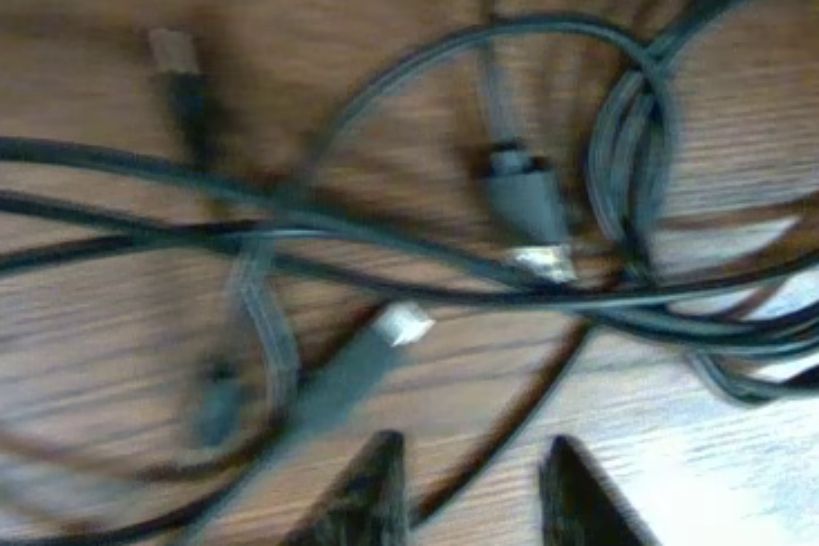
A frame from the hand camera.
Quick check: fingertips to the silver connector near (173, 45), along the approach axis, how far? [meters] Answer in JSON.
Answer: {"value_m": 0.061}
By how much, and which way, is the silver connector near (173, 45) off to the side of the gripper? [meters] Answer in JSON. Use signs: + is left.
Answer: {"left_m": 0.057}
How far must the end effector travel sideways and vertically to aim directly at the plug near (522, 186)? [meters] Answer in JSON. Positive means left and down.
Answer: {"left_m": -0.007, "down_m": -0.011}
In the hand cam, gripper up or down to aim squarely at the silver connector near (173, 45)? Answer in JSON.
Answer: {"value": "up"}
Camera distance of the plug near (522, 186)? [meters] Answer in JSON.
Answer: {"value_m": 0.151}
